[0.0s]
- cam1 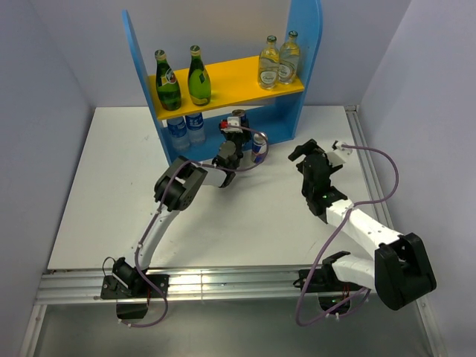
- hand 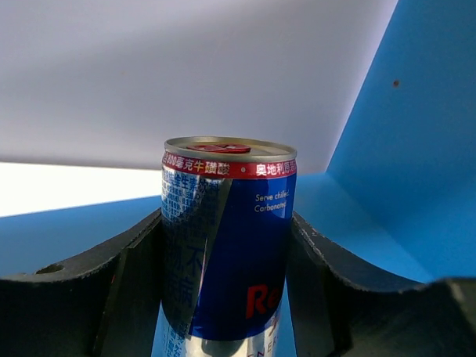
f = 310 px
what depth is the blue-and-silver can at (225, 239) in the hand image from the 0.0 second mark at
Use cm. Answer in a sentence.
The camera sees the blue-and-silver can at (225, 239) in the hand image from the 0.0 second mark at a depth of 10.2 centimetres.
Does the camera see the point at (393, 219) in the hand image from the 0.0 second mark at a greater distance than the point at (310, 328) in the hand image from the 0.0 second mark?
yep
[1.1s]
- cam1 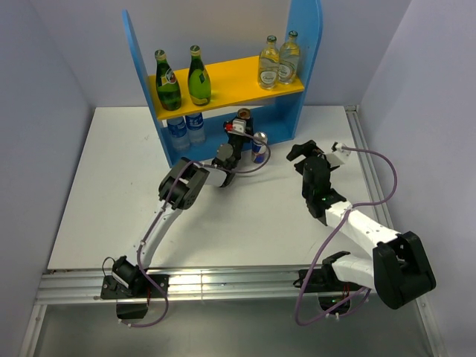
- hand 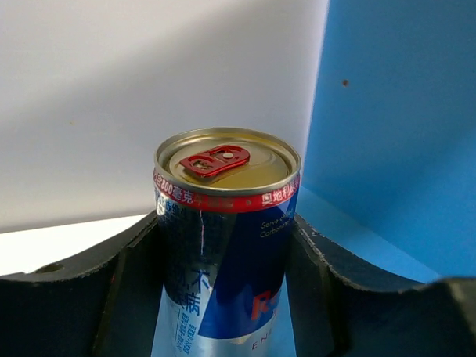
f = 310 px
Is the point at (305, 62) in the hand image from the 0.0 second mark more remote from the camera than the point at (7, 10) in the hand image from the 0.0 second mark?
yep
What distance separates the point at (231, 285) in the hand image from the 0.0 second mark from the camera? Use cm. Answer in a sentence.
The estimated depth of the point at (231, 285) in the hand image from the 0.0 second mark from the camera is 10.7 centimetres.
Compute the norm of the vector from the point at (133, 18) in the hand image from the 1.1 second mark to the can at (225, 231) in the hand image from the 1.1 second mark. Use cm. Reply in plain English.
Straight-line distance, the point at (133, 18) in the hand image from the 1.1 second mark to the can at (225, 231) in the hand image from the 1.1 second mark: 21.2 centimetres.
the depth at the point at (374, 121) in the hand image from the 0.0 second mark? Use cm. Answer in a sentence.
The point at (374, 121) in the hand image from the 0.0 second mark is at a depth of 30.4 centimetres.
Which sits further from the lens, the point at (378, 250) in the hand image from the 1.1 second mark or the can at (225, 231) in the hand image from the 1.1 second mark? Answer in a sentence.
Seen from the camera, of the can at (225, 231) in the hand image from the 1.1 second mark and the point at (378, 250) in the hand image from the 1.1 second mark the further one is the point at (378, 250) in the hand image from the 1.1 second mark.
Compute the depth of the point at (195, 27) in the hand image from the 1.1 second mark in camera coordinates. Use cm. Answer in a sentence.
From the look of it, the point at (195, 27) in the hand image from the 1.1 second mark is 25.3 centimetres from the camera.
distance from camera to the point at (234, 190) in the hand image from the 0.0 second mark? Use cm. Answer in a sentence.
The camera is separated from the point at (234, 190) in the hand image from the 0.0 second mark by 9.8 centimetres.
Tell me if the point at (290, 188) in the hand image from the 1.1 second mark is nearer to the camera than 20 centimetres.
yep
